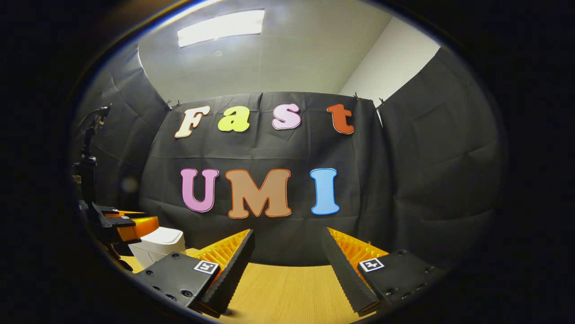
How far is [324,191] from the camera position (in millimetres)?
800

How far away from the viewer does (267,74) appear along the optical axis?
70.93 inches

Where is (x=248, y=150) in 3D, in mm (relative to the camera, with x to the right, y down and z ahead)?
(-212, -184, 878)

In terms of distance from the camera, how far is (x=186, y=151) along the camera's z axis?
0.878m

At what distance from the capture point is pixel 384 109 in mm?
951

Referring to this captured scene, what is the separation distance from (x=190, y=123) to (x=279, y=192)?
3.137 feet

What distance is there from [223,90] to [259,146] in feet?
7.045

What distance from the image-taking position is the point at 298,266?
69.4 centimetres

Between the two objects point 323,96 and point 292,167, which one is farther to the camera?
point 323,96

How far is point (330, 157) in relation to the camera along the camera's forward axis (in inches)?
34.38

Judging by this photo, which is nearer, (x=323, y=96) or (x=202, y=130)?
(x=202, y=130)

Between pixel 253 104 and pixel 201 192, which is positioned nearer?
pixel 201 192

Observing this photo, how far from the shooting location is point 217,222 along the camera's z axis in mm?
764

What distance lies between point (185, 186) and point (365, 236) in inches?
45.69

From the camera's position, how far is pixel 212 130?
935 millimetres

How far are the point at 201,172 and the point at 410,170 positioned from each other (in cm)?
130.0

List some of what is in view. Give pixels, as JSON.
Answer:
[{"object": "bin", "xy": [157, 245]}, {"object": "black stand", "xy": [87, 161]}]

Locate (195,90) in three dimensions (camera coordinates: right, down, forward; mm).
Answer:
(-1604, -1775, 1891)
